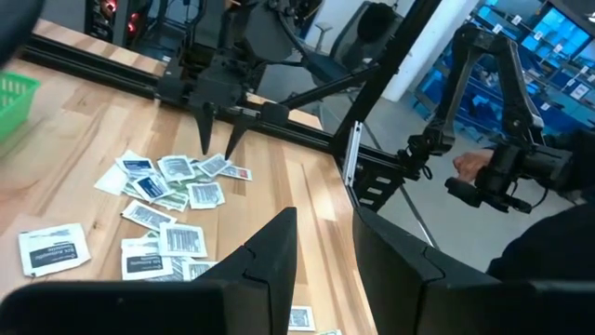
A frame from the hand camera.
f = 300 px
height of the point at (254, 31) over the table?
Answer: Approx. 25.2cm.
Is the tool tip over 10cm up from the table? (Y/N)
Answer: Y.
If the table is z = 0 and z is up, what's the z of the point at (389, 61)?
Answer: Approx. 24.8cm.
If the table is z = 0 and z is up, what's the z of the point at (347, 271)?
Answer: Approx. 0.0cm.
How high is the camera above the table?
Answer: Approx. 34.5cm.
